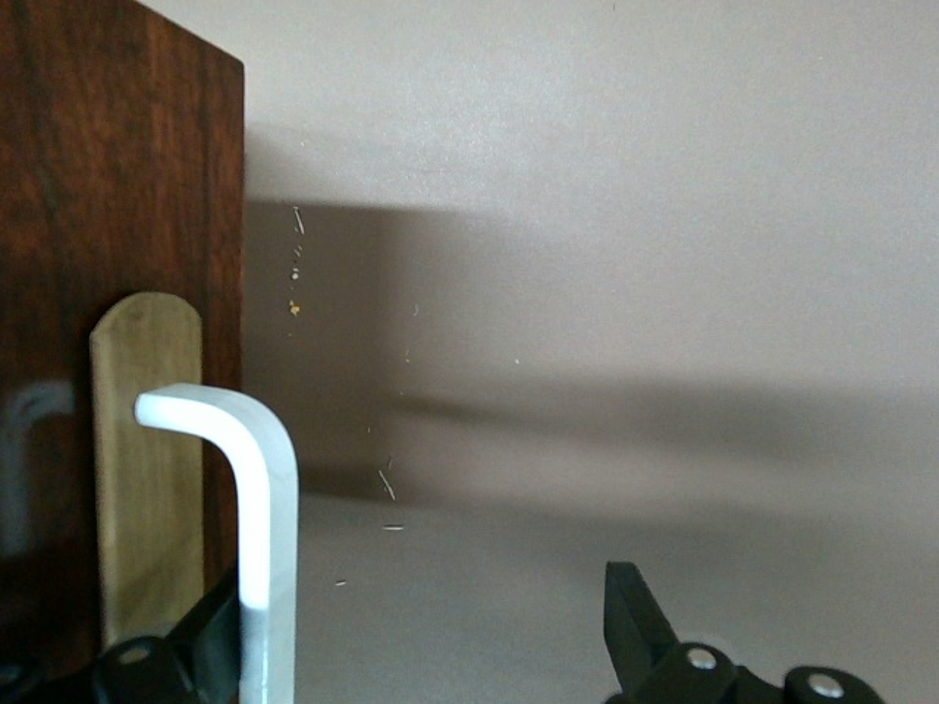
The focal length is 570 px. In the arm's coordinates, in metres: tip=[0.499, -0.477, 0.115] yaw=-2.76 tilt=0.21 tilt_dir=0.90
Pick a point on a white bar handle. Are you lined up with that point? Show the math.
White bar handle: pixel (267, 528)
Where the gripper would land: (496, 440)
Offset right in the image ≈ -0.025 m
Offset up in the image ≈ 0.034 m (measured in the arm's xy plane; from this camera angle, the point appears below the landing spot)
Image right, in the arm's axes = (cos(yaw), sin(yaw)) = (cos(-2.76), sin(-2.76)) = (-0.928, -0.372)
Image up, in the arm's axes = (-sin(yaw), cos(yaw)) = (0.372, -0.928)
Move = offset right × image right + offset up × image up = -0.025 × (-0.928, -0.372) + 0.034 × (0.372, -0.928) = (0.036, -0.022) m
New position = tip + move = (0.499, -0.477) + (0.036, -0.022) = (0.535, -0.499) m
Length of the move = √(0.036² + (-0.022)²) = 0.042 m
Lined up (within 0.02 m)? 0.042 ≥ 0.02, so no
